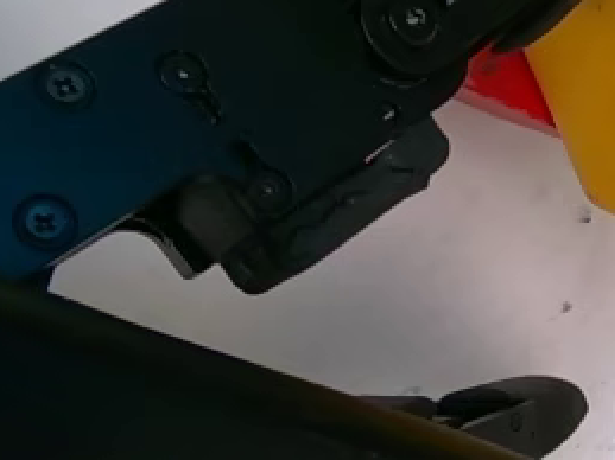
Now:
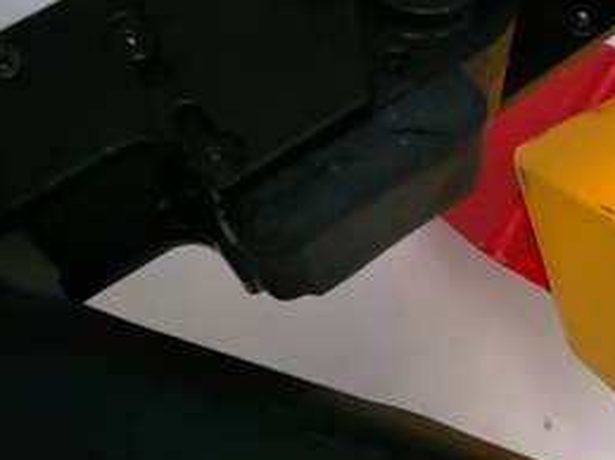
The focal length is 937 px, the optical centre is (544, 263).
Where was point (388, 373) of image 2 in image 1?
[380, 278]
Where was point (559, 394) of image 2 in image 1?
[573, 269]
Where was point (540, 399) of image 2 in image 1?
[553, 278]
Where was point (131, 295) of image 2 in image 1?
hidden
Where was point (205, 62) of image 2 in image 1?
on the gripper
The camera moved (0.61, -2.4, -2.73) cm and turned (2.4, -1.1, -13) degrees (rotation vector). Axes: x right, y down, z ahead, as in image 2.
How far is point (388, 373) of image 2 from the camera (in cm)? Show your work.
Match in image 1: (380, 278)
Lens distortion: small
Without the rotation = (380, 278) rotated by (-2.4, 1.1, 13) degrees = (395, 282)
Parallax in y = 282 - 373 = -91 px
Pixels from centre = 282 - 263 = 19 px
Depth = (focal length × move down - pixels from centre × move ahead) / parallax = (937 × (-2.4) - 19 × (-2.73)) / (-91) = (-2248.8 - (-51.87)) / (-91) = -2196.93 / (-91) = 24.1 cm
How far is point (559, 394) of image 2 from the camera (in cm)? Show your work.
Match in image 1: (573, 269)
Lens distortion: small
Without the rotation = (573, 269) rotated by (-2.4, 1.1, 13) degrees = (584, 316)
Parallax in y = 316 - 394 = -78 px
Pixels from centre = 316 - 263 = 53 px
Depth = (focal length × move down - pixels from centre × move ahead) / parallax = (937 × (-2.4) - 53 × (-2.73)) / (-78) = (-2248.8 - (-144.69)) / (-78) = -2104.11 / (-78) = 27.0 cm
